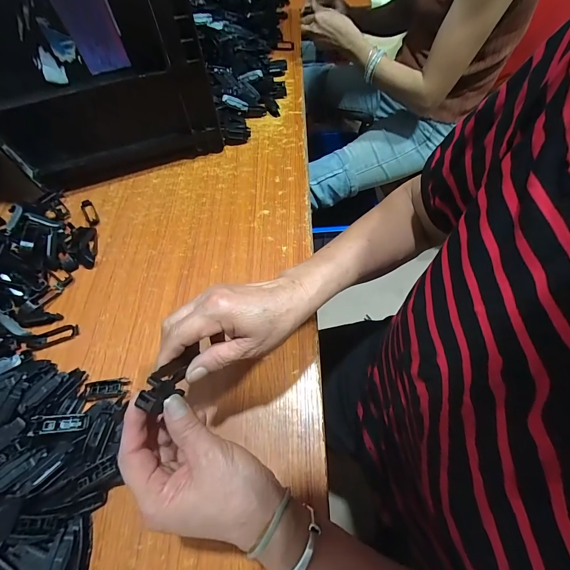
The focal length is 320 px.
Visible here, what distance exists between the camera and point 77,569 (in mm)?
294

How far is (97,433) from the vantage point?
13.01 inches

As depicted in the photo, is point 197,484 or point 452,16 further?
point 452,16

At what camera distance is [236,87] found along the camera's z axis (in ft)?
1.915

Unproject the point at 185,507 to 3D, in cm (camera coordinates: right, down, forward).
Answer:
(-6.7, 15.0, 22.2)

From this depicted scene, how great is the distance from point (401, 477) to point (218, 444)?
8.48 inches

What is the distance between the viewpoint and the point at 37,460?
309 millimetres

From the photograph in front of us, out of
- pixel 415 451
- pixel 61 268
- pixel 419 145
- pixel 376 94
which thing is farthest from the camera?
pixel 376 94

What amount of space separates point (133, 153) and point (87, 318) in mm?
284

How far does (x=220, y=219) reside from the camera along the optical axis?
495 millimetres

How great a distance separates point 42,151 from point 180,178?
194mm

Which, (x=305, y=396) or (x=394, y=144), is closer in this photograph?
(x=305, y=396)

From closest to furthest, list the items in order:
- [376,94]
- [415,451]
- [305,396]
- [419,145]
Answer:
1. [415,451]
2. [305,396]
3. [419,145]
4. [376,94]

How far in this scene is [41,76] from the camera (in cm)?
40.0

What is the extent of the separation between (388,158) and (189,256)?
0.520 m

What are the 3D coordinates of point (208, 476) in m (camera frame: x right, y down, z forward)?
(-0.053, 0.134, 0.229)

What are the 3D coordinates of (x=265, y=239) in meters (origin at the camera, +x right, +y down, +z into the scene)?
(-0.028, -0.068, 0.474)

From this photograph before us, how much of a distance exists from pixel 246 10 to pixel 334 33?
0.271 m

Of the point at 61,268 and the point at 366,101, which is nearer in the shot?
the point at 61,268

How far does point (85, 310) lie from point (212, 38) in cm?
57.5

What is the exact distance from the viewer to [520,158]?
20.0cm

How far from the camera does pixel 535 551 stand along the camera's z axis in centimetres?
17.4

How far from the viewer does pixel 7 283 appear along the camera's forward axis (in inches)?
16.46
